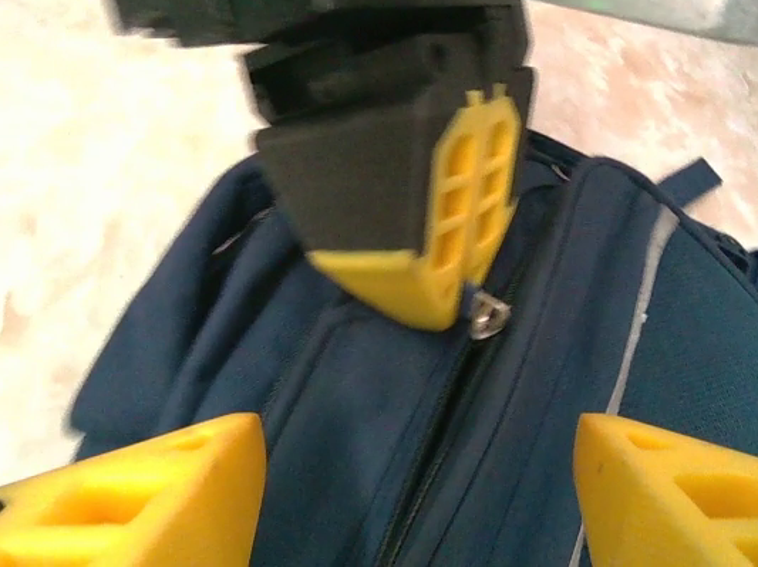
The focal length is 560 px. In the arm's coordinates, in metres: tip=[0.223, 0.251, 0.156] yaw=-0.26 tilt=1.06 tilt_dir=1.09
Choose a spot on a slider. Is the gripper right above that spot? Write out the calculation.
Slider: at (491, 313)
Spot straight below the gripper: (277, 523)
Error right in the image ~ 0.036 m
Error up in the image ~ 0.045 m
Image right, in the arm's axes = (cos(yaw), sin(yaw)) = (cos(-0.26), sin(-0.26)) = (0.966, -0.257)
Image up, in the arm's axes = (-sin(yaw), cos(yaw)) = (0.257, 0.966)
Move = error right * image right + error up * image up = 0.036 * (0.966, -0.257) + 0.045 * (0.257, 0.966) = (0.046, 0.034) m
Goal = tip + move = (0.223, 0.251) + (0.046, 0.034) = (0.269, 0.285) m
Distance to move = sqrt(0.046**2 + 0.034**2) = 0.057 m
Lined up (within 0.02 m)? 0.057 >= 0.02, so no
